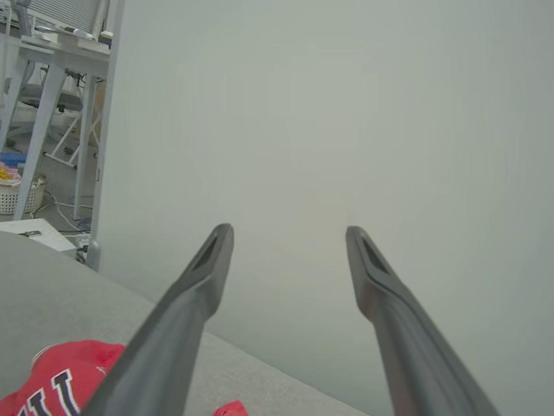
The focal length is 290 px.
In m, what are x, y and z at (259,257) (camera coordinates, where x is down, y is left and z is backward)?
(0.110, 0.038, -0.622)

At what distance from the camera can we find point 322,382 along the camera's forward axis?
60.9 centimetres

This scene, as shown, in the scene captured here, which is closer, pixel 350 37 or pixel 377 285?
pixel 377 285

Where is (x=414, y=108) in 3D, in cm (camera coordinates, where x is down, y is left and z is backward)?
(-16.2, -22.3, -45.5)

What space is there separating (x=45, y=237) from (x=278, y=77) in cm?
90.5

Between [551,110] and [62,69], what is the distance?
1.385 meters

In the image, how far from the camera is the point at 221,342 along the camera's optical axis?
45.3 cm

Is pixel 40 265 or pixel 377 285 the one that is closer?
pixel 377 285

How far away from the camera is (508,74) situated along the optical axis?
0.399m

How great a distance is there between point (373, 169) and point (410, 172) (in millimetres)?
60

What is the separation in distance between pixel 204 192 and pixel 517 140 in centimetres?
58.0

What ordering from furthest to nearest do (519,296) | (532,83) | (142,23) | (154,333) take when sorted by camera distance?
(142,23), (519,296), (532,83), (154,333)

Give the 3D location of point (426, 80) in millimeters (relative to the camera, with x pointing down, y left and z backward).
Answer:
(-202, -237, -441)

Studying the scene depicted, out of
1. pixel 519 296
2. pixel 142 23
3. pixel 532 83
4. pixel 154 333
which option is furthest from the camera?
pixel 142 23

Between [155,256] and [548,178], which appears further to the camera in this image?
[155,256]

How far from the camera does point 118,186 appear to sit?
0.758 meters

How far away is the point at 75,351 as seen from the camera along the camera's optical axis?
240mm

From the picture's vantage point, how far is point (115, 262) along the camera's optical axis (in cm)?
81.1

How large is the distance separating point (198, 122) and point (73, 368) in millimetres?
513

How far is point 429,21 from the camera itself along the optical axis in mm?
426

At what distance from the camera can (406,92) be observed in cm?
45.5

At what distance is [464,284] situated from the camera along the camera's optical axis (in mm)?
474

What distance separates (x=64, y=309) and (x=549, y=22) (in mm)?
795
